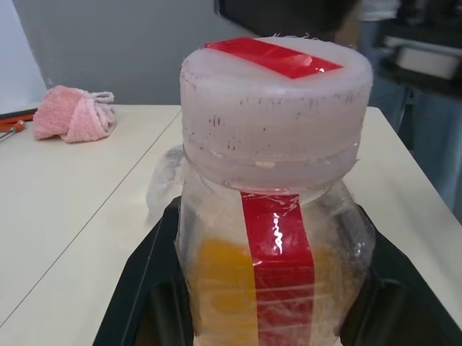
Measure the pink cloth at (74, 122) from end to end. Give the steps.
True size ≈ 9.5 cm
Endpoints: (72, 142), (78, 89)
Size in pixels = √((78 − 72)² + (142 − 89)²) = 53 px
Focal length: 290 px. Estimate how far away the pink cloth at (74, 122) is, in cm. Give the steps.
Distance = focal length × true size ÷ size in pixels = 290 × 9.5 ÷ 53 = 52.0 cm
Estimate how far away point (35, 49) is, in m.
0.683
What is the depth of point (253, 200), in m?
0.060
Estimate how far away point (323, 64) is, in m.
0.061
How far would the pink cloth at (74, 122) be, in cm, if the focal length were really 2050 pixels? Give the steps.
Distance = focal length × true size ÷ size in pixels = 2050 × 9.5 ÷ 53 = 367.5 cm
